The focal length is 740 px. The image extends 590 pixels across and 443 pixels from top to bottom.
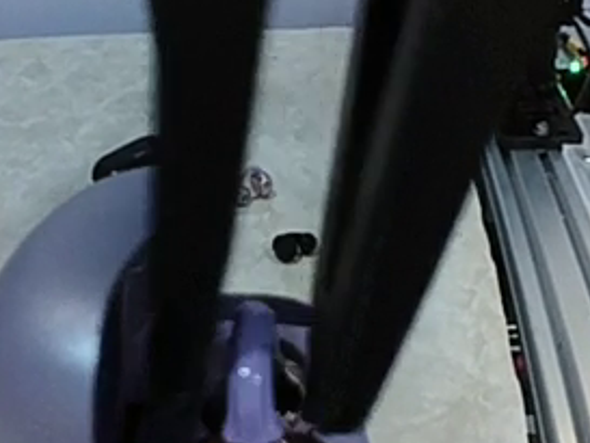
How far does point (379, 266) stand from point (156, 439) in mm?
31

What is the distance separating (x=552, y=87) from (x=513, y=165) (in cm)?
11.3

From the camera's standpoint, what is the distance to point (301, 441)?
6.9 centimetres

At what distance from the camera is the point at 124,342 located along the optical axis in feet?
0.24

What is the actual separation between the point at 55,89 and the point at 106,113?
3.29 inches

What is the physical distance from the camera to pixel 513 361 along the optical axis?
37.5 cm

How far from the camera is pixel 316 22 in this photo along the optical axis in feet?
2.60

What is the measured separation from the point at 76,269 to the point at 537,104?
0.55 meters

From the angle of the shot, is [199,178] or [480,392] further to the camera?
[480,392]

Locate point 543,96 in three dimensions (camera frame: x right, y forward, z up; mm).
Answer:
(207, 580, 100)

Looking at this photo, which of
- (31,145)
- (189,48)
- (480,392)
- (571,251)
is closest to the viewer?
(189,48)

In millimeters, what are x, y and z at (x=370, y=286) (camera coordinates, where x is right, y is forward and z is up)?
(7, 64, -6)

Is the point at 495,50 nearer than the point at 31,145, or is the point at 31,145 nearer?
the point at 495,50

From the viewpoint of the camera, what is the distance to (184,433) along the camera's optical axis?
0.07m

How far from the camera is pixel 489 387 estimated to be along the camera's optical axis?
0.36 m

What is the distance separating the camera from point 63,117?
0.61 m

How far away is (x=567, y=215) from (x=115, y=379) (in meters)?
0.45

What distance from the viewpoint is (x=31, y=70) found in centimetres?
70.1

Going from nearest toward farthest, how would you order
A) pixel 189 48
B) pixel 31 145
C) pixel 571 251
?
1. pixel 189 48
2. pixel 571 251
3. pixel 31 145

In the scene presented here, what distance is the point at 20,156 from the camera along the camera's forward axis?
0.56 meters

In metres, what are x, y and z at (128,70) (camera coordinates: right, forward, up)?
(-0.160, 0.685, 0.145)

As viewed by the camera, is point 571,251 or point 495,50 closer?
point 495,50
